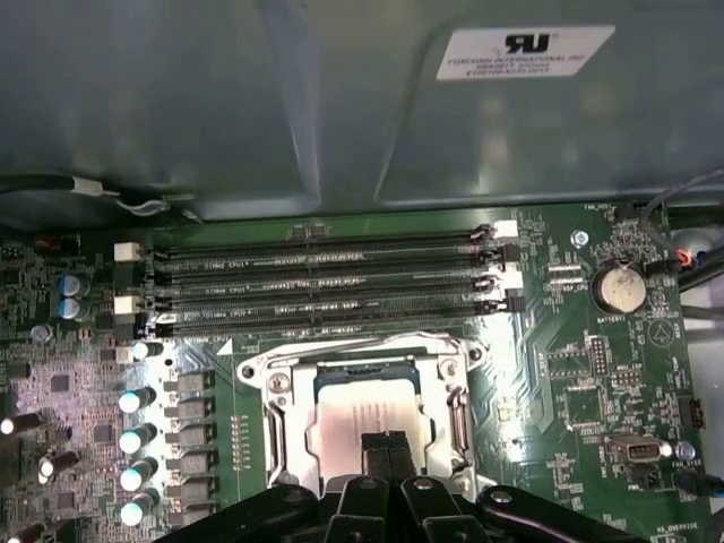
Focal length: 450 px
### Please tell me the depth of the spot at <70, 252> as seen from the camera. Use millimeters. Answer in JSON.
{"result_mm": 183}

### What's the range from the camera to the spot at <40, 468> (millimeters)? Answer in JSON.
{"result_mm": 164}

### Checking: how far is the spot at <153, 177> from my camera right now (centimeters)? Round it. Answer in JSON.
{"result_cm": 15}

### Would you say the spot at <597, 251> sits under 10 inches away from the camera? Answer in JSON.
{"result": true}

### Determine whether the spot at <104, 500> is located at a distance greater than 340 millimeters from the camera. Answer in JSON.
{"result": false}

